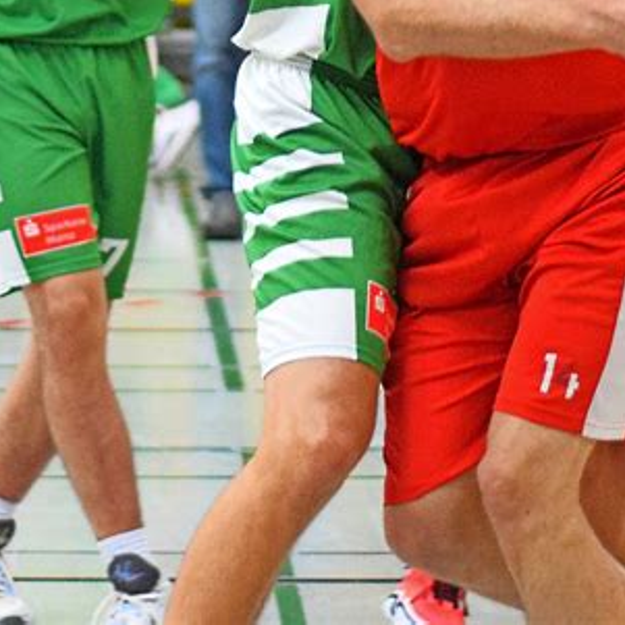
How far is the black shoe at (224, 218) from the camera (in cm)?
1517.8
